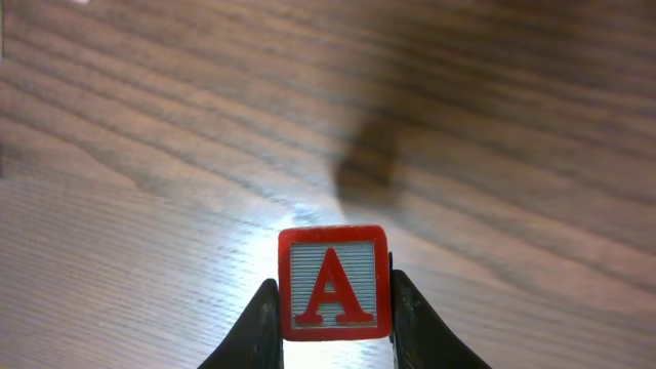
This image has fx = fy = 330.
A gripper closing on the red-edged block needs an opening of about 2.9cm.
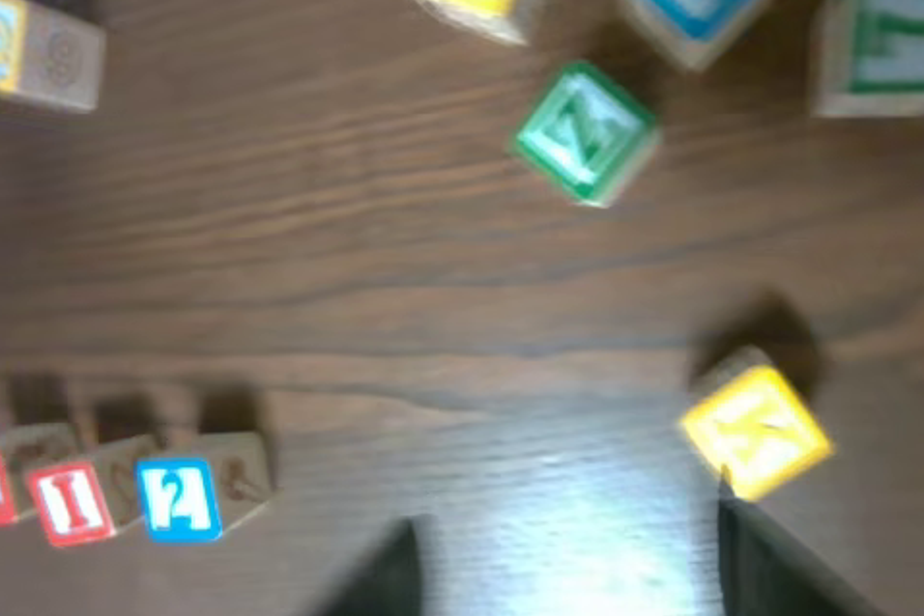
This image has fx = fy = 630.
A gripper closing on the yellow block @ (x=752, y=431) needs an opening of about 3.1cm.
